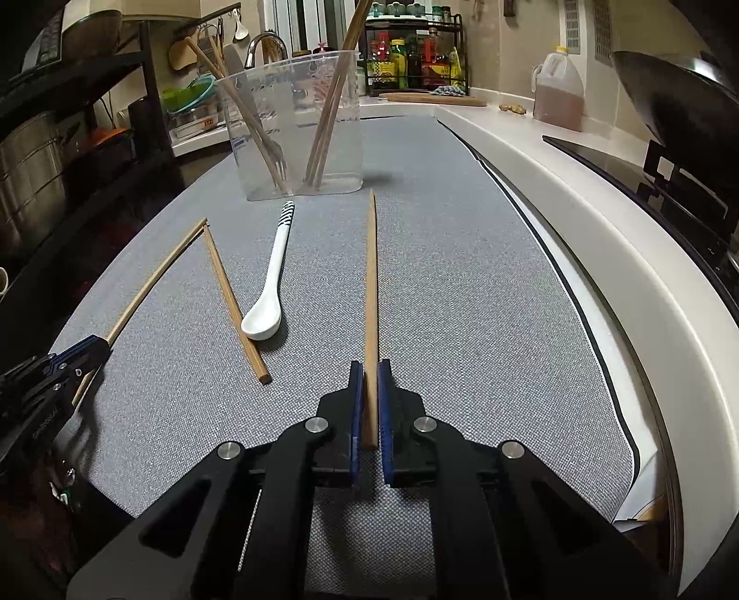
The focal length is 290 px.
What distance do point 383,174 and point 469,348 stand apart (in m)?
0.254

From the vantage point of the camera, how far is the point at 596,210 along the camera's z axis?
13.4 cm

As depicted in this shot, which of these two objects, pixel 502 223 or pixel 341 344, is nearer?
pixel 341 344

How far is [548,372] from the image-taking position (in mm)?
120

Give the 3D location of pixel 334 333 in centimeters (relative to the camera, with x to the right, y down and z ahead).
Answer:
(-1.9, 1.7, 15.1)

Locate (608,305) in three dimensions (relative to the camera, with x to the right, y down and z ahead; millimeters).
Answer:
(159, 2, 138)

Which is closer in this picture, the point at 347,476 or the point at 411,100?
the point at 347,476

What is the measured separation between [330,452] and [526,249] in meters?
0.199

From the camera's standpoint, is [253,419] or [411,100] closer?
[253,419]

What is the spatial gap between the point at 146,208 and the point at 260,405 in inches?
39.51

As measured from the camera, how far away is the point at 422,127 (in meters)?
0.509

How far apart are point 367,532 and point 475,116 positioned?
1.982 ft

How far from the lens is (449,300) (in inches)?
6.41

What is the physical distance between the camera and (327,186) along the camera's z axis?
287mm

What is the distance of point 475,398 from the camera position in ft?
0.386

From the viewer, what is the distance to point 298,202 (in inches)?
11.03

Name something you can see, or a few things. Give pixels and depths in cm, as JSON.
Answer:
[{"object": "chopstick", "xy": [371, 295], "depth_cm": 17.0}]

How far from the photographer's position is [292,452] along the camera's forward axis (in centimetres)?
6.6
